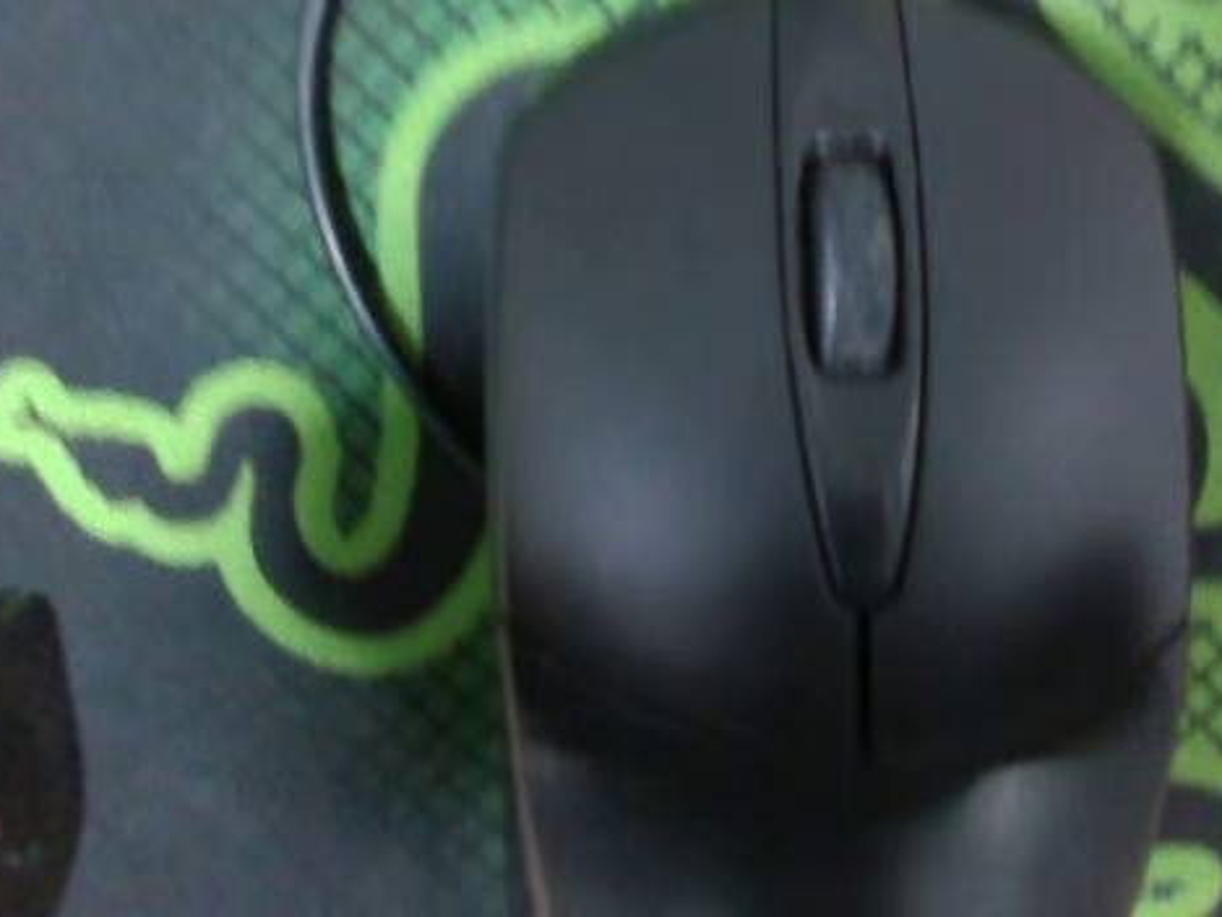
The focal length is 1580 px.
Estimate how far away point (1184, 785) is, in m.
0.162
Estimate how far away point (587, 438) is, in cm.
12.3
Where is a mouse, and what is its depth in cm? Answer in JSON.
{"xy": [840, 428], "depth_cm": 12.2}
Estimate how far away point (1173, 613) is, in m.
0.126
